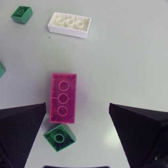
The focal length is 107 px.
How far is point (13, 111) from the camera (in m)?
0.062
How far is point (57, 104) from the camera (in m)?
0.130
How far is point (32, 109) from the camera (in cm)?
8.2
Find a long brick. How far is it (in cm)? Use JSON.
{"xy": [63, 97], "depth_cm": 13.1}
